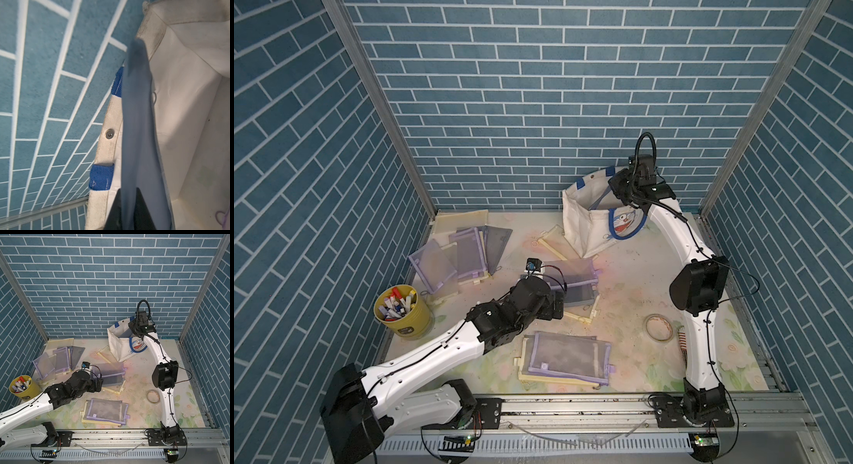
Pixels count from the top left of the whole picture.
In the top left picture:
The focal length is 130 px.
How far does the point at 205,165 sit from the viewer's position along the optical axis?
258mm

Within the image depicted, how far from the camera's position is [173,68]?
177 millimetres

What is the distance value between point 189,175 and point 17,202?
559mm

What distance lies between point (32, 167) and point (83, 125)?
6.93 inches

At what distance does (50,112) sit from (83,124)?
65mm

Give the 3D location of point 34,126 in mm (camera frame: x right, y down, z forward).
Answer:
(-135, 18, 231)

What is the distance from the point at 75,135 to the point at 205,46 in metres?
0.263

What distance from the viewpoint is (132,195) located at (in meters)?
0.077

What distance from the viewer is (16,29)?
134 mm

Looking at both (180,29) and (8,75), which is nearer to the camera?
(180,29)

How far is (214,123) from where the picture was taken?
0.833ft

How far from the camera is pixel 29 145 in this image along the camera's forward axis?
264mm

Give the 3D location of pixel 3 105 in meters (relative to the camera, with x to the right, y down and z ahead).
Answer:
(-0.149, -0.012, 0.187)

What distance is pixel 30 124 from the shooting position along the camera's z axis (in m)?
0.226

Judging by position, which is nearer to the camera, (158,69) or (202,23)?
(202,23)

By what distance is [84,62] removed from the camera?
175 millimetres

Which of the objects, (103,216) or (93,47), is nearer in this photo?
(93,47)
